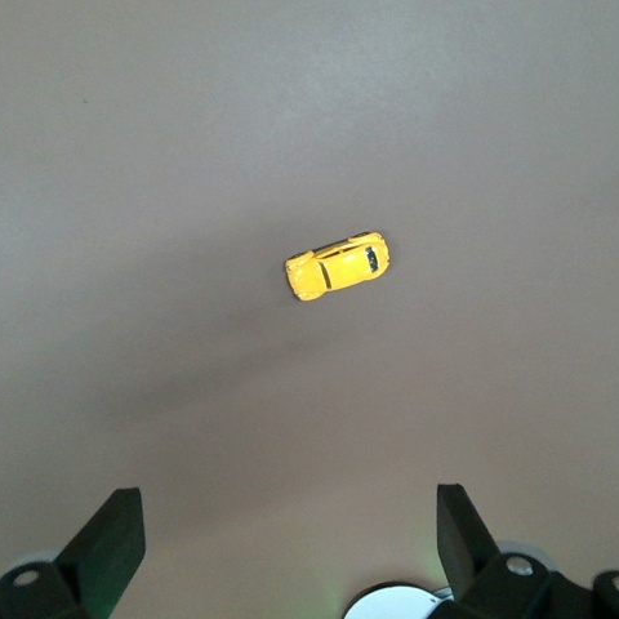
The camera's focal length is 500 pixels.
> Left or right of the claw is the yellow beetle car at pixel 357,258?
For the yellow beetle car at pixel 357,258, it's right.
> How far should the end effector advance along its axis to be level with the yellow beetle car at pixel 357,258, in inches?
The yellow beetle car at pixel 357,258: 13.5 in.
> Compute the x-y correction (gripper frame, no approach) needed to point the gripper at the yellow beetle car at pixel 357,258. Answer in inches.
The in-plane displacement from the gripper axis to the yellow beetle car at pixel 357,258 amounts to 1.8 in to the right and 2.9 in up.
